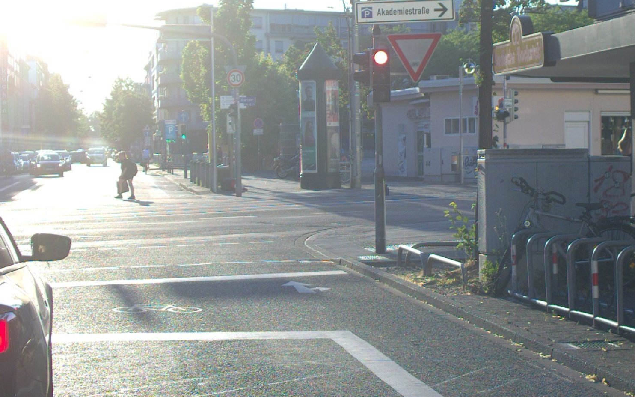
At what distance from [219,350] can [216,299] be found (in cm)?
401

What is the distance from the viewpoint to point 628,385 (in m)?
9.80

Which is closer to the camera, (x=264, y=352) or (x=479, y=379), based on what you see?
(x=479, y=379)

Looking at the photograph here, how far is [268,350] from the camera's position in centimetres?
1171

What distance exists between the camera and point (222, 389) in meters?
9.64

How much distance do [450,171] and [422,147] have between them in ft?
30.7

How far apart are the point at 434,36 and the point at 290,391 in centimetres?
1300

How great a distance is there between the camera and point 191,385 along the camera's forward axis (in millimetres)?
9831

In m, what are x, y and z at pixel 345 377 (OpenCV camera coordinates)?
(0.19, 1.23, 10.20)

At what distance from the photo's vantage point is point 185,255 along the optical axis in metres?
22.5

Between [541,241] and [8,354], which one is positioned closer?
[8,354]

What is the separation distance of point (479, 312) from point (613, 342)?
103 inches

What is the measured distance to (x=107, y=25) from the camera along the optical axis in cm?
4763

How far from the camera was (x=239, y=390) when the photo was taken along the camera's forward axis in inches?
375

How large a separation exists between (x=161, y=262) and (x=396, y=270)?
140 inches

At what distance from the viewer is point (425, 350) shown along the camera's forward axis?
38.3 ft

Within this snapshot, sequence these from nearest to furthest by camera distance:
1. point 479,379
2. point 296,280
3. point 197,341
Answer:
point 479,379, point 197,341, point 296,280

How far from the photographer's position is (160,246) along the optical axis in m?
24.4

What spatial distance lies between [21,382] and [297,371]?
18.9 feet

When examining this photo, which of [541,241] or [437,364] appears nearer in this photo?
[437,364]

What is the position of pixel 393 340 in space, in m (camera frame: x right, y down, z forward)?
(0.63, 1.18, 12.26)

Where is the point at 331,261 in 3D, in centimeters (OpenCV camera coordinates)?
(21, 91, 2123)

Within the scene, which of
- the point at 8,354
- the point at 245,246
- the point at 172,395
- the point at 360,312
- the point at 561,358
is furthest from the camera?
the point at 245,246
